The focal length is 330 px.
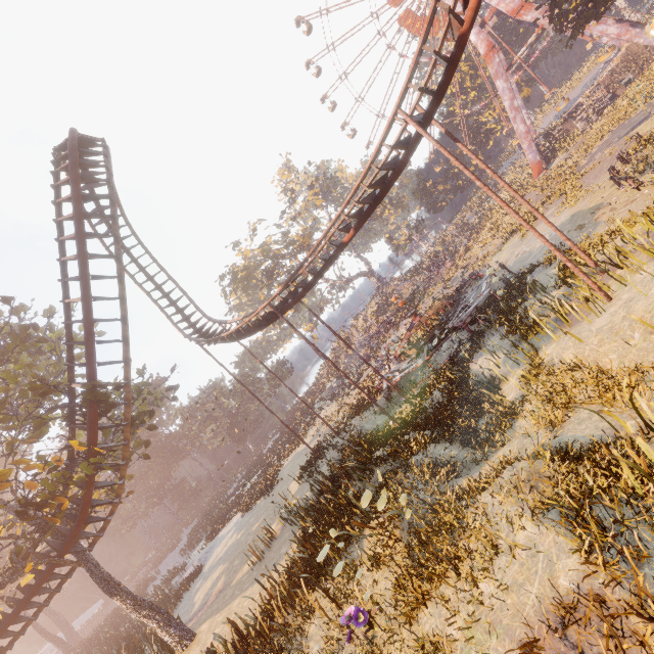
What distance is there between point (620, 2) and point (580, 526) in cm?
9318

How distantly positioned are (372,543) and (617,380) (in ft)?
26.2

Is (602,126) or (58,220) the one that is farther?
(602,126)

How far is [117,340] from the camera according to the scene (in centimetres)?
1383

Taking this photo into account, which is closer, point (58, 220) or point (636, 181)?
point (58, 220)

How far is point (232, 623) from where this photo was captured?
10664 mm

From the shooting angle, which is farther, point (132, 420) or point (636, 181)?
point (636, 181)

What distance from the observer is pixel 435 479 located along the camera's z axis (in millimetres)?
9742

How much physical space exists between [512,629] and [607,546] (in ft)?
6.00

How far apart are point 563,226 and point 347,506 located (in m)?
21.0

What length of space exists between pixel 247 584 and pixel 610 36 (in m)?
57.6

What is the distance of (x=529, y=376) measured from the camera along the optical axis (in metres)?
10.4

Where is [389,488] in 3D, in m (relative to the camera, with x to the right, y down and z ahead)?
(1.99, 5.12, 10.34)

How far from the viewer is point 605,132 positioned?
1259 inches

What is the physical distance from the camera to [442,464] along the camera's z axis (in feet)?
34.4

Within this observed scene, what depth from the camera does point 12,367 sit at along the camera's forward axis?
1794 cm

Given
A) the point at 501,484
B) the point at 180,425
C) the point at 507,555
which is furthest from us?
the point at 180,425

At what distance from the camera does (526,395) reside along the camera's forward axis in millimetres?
10914

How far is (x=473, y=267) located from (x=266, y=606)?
32.6 m

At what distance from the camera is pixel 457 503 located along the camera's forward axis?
732cm

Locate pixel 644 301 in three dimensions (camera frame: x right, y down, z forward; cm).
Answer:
(861, -68, 888)

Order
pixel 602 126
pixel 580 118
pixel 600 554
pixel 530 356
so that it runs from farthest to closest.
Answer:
pixel 580 118 > pixel 602 126 > pixel 530 356 > pixel 600 554

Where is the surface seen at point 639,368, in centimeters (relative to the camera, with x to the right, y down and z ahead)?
(785, 104, 822)
